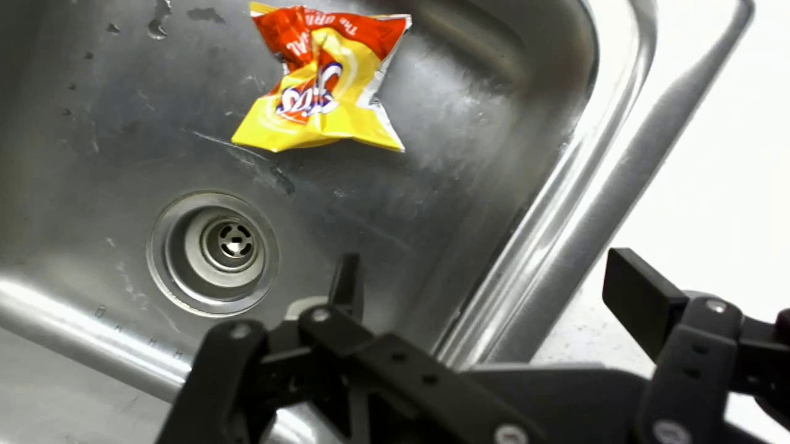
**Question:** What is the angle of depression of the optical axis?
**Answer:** 76 degrees

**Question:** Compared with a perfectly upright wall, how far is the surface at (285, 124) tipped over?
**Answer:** 54 degrees

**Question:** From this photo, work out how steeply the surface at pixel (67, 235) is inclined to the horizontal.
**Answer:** 4 degrees

